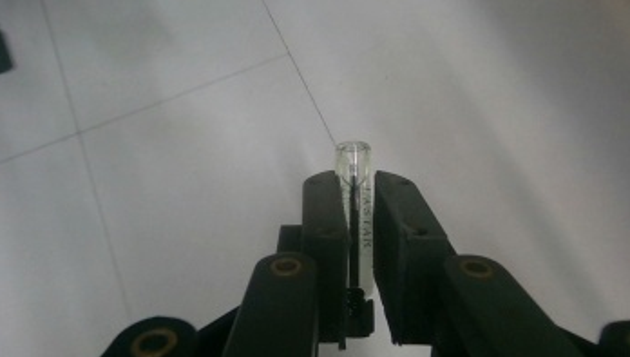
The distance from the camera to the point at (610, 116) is 6 inches.
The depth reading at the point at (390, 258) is 3 inches.
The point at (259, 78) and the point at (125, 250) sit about 3 inches from each other.
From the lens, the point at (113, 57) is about 7 inches away.
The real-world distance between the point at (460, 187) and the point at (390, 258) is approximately 3 inches.
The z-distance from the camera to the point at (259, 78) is 7 inches.
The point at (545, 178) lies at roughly 6 inches from the camera.
